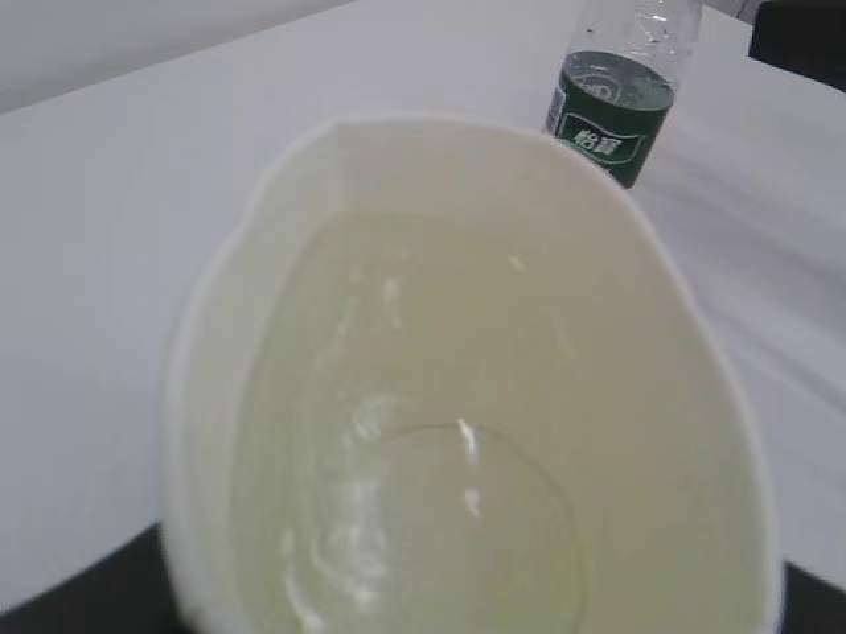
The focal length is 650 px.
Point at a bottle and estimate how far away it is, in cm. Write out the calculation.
Location: (629, 52)
Opposite edges: (566, 58), (672, 98)
Span in pixels = sqrt((672 - 566)^2 + (98 - 58)^2) = 113 px
Physical span ≈ 6.1 cm
Depth = focal length * physical span / span in pixels = 650 * 6.1 / 113 = 35.1 cm
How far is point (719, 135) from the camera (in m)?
0.481
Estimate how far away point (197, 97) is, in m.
0.433
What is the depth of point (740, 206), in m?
0.423
